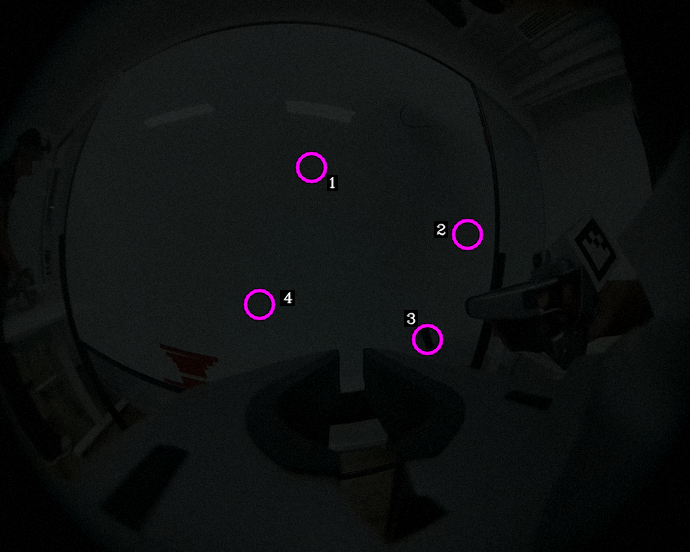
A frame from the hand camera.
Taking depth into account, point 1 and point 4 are 21.2 cm apart.
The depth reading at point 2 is 28.5 cm.
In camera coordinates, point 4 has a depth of 21.7 cm.
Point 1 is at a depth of 20.7 cm.
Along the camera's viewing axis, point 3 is 28.0 cm out.
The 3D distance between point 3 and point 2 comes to 22.6 cm.
